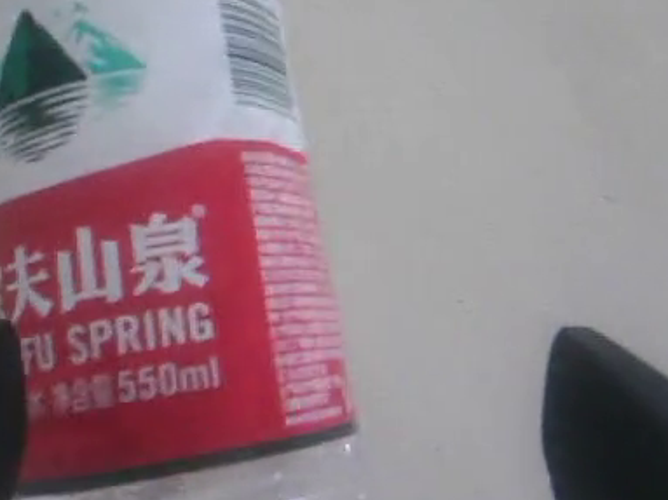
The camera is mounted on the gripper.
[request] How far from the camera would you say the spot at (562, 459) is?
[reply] Its depth is about 11.4 cm.
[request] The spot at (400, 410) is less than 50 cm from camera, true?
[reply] yes
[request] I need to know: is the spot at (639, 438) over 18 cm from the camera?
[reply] no
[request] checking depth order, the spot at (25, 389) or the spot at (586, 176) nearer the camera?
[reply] Should be the spot at (25, 389).
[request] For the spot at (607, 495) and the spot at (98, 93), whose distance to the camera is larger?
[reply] The spot at (98, 93) is deeper.
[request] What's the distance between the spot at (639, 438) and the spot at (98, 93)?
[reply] Best guess: 8.3 cm.
